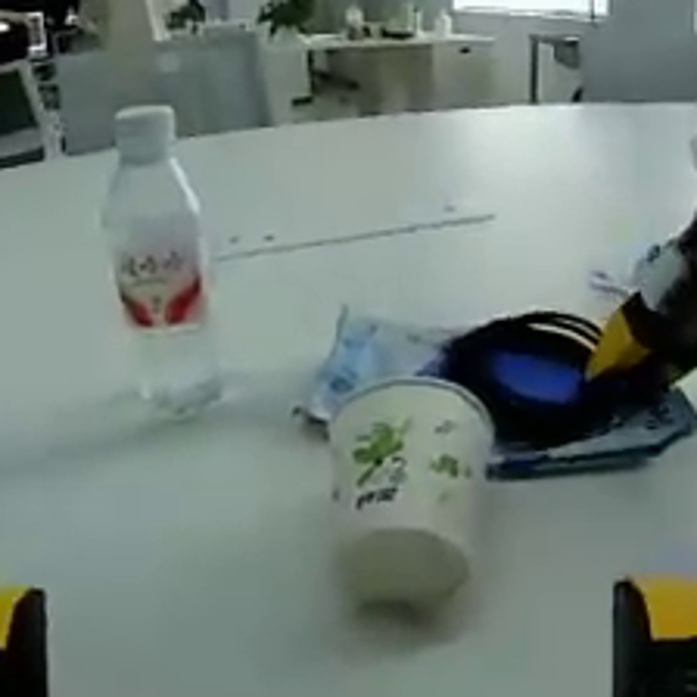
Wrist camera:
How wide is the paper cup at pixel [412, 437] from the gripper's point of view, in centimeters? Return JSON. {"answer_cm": 5.7}
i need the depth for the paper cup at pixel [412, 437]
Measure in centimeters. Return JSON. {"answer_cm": 25.6}
